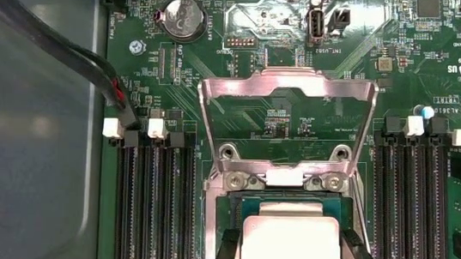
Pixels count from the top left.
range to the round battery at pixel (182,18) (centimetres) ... 16.5
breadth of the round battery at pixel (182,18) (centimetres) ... 2.1
